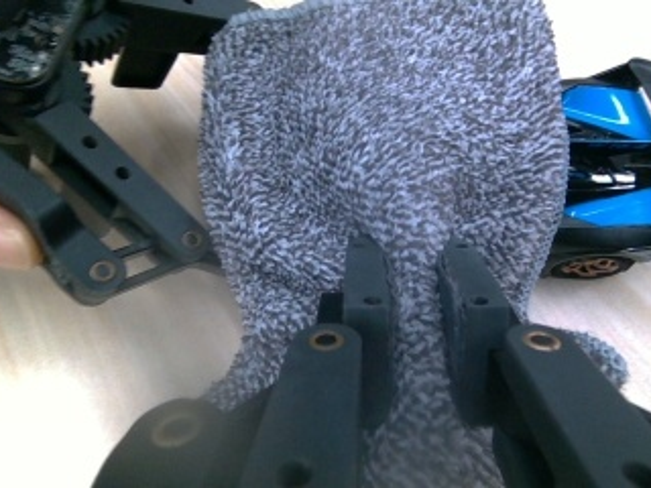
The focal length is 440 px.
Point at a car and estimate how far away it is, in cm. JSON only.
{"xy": [641, 192], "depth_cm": 13.1}
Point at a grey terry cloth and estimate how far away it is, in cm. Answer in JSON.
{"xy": [385, 133], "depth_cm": 10.6}
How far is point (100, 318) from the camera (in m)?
0.16
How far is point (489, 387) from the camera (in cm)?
7.8
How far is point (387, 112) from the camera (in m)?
0.11
